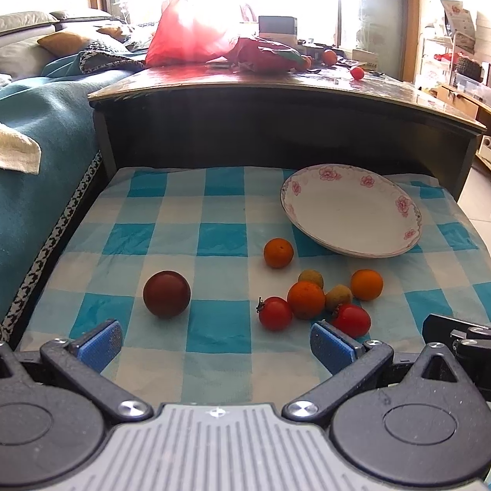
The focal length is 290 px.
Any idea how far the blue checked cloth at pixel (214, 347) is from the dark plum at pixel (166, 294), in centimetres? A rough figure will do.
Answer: 6 centimetres.
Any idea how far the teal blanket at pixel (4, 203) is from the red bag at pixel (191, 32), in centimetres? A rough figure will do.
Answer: 59 centimetres.
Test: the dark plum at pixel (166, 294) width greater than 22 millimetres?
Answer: Yes.
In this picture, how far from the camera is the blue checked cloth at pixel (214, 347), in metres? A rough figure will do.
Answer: 0.24 metres.
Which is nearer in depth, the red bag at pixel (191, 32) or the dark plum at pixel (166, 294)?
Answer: The dark plum.
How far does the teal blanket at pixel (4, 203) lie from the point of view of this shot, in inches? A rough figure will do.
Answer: 9 inches.
